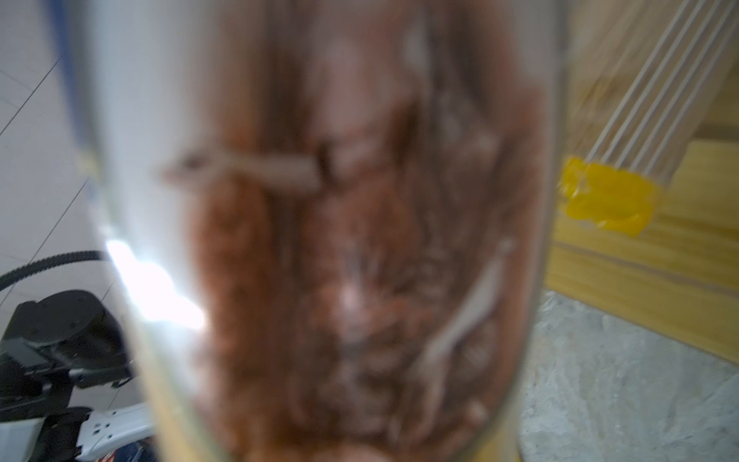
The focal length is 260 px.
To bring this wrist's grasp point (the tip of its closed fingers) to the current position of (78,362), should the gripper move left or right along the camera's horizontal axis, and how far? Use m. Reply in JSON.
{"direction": "left", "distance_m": 0.298}

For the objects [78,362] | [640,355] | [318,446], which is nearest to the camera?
[318,446]

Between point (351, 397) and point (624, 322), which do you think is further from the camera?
point (624, 322)

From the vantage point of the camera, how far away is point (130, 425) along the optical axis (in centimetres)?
42.5

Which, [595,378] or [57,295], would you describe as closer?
[57,295]

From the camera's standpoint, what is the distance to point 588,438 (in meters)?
0.346

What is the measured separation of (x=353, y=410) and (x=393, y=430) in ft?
0.083

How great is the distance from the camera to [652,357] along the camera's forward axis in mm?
346

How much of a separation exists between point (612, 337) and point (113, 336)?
0.655m

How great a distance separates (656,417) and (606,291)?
15.2 cm

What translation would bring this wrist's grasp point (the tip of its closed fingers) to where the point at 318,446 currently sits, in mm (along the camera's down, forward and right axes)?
(31, 17, -18)

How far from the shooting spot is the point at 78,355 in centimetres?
27.0

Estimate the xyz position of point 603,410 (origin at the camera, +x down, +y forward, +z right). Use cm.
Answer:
(20.9, 35.0, 33.4)

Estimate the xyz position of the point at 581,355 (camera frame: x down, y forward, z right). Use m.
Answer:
(0.153, 0.382, 0.331)

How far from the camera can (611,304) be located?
0.384 meters

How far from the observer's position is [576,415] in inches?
14.19

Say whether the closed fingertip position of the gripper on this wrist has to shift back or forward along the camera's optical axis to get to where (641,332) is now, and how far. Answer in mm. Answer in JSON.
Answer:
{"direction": "forward", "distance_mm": 265}

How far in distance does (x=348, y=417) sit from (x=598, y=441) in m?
0.436

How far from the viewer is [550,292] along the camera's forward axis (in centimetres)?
43.0

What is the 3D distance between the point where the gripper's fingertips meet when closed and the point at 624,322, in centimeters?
47.8

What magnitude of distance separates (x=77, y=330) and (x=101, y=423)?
10.62 inches

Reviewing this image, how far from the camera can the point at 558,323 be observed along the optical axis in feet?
1.341

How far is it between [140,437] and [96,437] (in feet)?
0.187

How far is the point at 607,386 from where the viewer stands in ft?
1.168

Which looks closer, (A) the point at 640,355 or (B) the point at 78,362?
(B) the point at 78,362

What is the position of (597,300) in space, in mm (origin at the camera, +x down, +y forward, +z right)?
(78, 394, 367)

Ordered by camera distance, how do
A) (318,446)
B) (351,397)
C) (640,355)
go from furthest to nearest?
(640,355)
(318,446)
(351,397)
